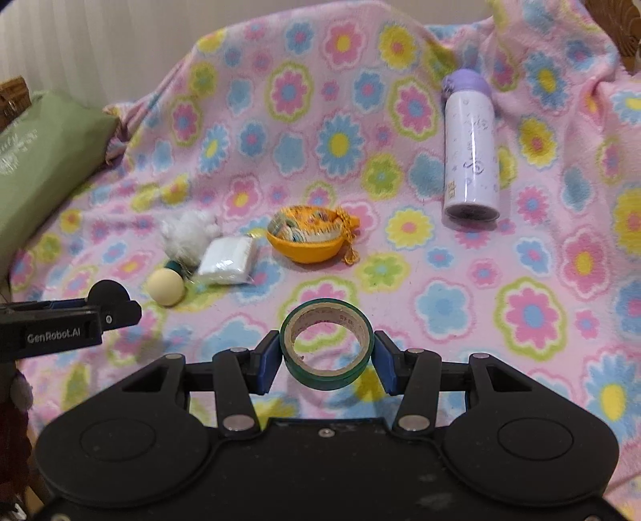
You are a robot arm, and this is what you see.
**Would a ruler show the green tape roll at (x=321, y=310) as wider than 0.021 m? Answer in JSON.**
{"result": true}

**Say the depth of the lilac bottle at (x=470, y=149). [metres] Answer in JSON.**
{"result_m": 0.281}

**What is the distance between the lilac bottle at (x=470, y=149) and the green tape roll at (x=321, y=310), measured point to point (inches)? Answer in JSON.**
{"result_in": 9.9}

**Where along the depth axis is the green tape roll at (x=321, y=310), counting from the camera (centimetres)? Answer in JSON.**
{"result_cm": 14.9}

